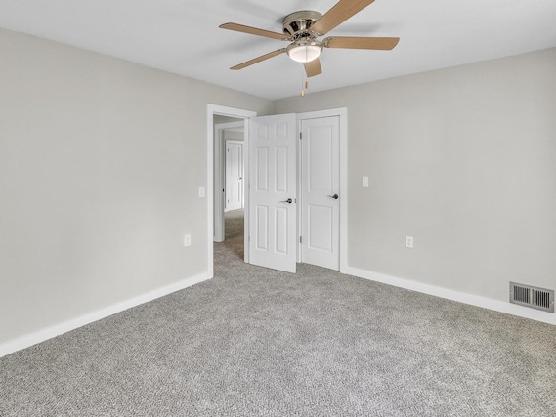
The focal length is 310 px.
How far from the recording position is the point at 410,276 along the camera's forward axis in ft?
11.5

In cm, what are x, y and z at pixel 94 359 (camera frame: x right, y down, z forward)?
(-128, 105, 212)

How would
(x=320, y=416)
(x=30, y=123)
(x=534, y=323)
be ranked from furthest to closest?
(x=534, y=323) > (x=30, y=123) > (x=320, y=416)

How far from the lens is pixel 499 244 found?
2.97m

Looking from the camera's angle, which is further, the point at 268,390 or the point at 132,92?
the point at 132,92

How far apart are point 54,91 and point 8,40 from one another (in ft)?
1.29

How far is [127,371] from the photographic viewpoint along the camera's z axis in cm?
199

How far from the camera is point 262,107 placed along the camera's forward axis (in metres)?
4.42

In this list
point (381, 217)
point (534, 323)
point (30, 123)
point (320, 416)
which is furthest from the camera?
point (381, 217)

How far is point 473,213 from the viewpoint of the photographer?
10.1 ft

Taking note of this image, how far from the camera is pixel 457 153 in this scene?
3136mm

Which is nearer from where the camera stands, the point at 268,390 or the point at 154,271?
the point at 268,390

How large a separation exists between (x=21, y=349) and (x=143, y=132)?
6.60 ft

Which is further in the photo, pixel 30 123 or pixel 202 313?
pixel 202 313

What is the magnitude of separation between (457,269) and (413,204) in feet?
2.51

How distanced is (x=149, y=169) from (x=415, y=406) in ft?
9.30

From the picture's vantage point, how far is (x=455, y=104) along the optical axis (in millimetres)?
3117

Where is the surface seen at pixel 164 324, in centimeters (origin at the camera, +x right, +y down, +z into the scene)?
(-97, 99, 263)

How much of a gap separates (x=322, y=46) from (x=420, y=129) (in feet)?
5.88

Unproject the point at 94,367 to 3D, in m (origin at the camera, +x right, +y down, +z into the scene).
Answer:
(-1.22, 1.06, 2.03)

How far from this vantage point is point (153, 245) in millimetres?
3141

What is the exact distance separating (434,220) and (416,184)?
418 mm

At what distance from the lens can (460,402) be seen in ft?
5.87
